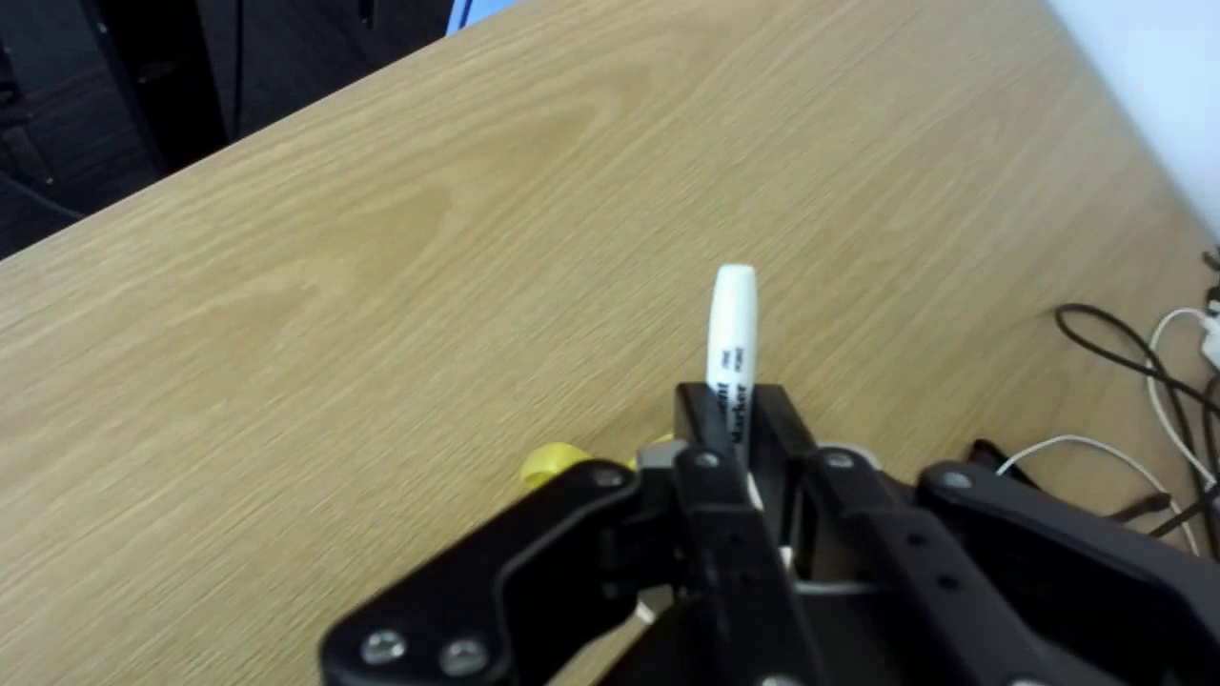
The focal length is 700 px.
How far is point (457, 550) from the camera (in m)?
0.101
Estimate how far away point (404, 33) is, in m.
1.298
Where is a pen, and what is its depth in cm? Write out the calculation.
Pixel: (734, 323)
Edges: (707, 352), (756, 355)
Size in pixels = sqrt((756 - 707)**2 + (355 - 352)**2) = 49 px
Real size ~ 1.1 cm
Distance from the camera = focal length * real size / size in pixels = 700 * 1.1 / 49 = 15.7 cm
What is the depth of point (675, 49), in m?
0.530
